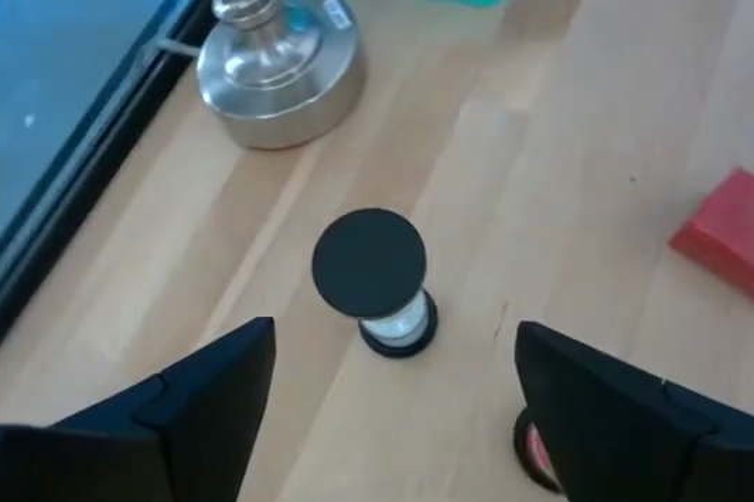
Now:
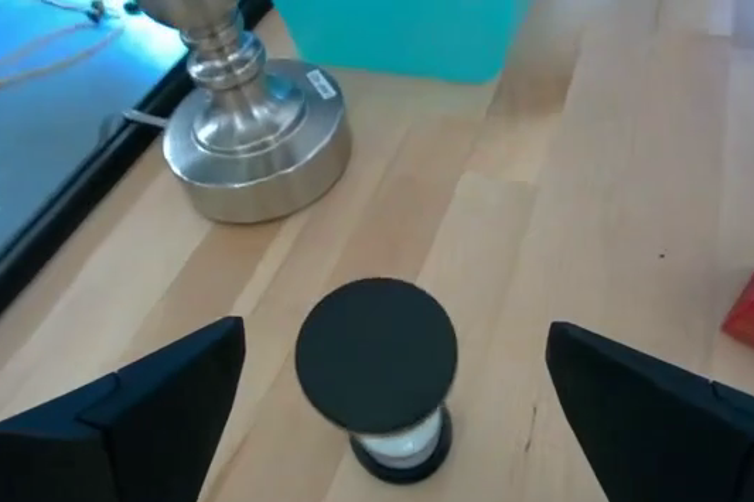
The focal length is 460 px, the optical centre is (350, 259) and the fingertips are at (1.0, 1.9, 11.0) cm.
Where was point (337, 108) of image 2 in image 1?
[352, 37]
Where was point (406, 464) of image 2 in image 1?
[400, 343]
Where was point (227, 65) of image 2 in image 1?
[250, 5]
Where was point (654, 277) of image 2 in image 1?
[620, 201]
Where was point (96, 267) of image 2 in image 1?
[151, 189]
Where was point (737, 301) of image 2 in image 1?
[685, 223]
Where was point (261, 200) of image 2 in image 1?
[286, 128]
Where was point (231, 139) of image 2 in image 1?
[258, 73]
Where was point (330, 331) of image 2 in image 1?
[336, 254]
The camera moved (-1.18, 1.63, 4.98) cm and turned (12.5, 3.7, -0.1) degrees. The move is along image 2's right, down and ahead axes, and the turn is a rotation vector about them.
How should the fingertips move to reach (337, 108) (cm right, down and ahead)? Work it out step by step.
Same point in image 1: (352, 37)
Lens distortion: small
Corrected for the turn = (352, 37) rotated by (-12.5, -3.7, 0.1) degrees = (323, 150)
Parallax in y = 150 − 108 = 42 px
Pixels from centre = 150 − 259 = -109 px
Depth = (focal length × move down − pixels from centre × move ahead) / parallax = (460 × 1.63 − (-109) × 4.98) / 42 = (749.8 − (-542.82)) / 42 = 1292.62 / 42 = 30.8 cm
Right of the camera = (x − centre x) × depth / focal length = (337 − 350) × 30.8 / 460 = -0.9 cm
Down from the camera = (y − centre y) × depth / focal length = (108 − 259) × 30.8 / 460 = -10.1 cm
Offset = (right, down, depth) − fingertips = (-0.9, -10.1, 30.8) − (1.0, 1.9, 11.0) = (-1.9, -12.0, 19.8) cm
Between the fingers? no
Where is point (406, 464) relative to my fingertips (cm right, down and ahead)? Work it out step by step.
Same point in image 1: (400, 343)
Lens distortion: small
Corrected for the turn = (400, 343) rotated by (-12.5, -3.7, 0.1) degrees = (372, 452)
Parallax in x = 372 − 406 = -34 px
Pixels from centre = 372 − 350 = 22 px
Depth = (focal length × move right − pixels from centre × move ahead) / parallax = (460 × (-1.18) − 22 × 4.98) / (-34) = (-542.8 − 109.56) / (-34) = -652.36 / (-34) = 19.2 cm
Right of the camera = (x − centre x) × depth / focal length = (406 − 350) × 19.2 / 460 = 2.3 cm
Down from the camera = (y − centre y) × depth / focal length = (464 − 259) × 19.2 / 460 = 8.6 cm
Offset = (right, down, depth) − fingertips = (2.3, 8.6, 19.2) − (1.0, 1.9, 11.0) = (1.3, 6.7, 8.2) cm
Between the fingers? no
